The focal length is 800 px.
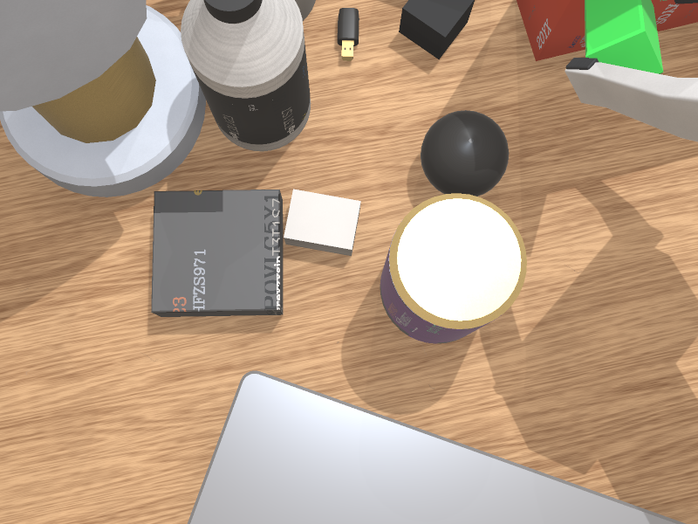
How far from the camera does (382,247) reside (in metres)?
0.539

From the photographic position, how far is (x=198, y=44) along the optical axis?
1.410ft

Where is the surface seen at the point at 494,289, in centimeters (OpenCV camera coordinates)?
(7.7, 1.4, 42.3)

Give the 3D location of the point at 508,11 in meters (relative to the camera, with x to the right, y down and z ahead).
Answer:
(0.113, -0.177, 0.569)

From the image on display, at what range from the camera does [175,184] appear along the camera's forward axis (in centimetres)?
54.5

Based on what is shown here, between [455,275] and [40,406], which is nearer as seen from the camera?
[455,275]

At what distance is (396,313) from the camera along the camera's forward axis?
479 millimetres

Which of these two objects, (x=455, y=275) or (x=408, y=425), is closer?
(x=455, y=275)

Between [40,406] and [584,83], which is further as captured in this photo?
[40,406]

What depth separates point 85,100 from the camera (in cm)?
45.0

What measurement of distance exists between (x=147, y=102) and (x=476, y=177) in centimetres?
21.3

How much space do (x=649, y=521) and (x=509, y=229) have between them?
0.710 ft

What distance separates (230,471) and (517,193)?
0.862 feet

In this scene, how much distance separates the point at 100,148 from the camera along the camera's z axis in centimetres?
51.2

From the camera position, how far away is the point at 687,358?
527 mm

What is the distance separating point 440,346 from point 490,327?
0.118ft

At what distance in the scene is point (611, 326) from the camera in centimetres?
53.1

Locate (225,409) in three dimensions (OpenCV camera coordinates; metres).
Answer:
(-0.080, 0.095, 0.519)

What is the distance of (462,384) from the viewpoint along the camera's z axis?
1.716 ft

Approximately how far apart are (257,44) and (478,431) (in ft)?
0.908

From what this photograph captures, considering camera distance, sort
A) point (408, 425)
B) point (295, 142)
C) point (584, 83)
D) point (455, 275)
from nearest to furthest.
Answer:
point (584, 83), point (455, 275), point (408, 425), point (295, 142)

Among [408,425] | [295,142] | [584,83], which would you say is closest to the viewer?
[584,83]

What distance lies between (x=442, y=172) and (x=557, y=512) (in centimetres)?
22.3
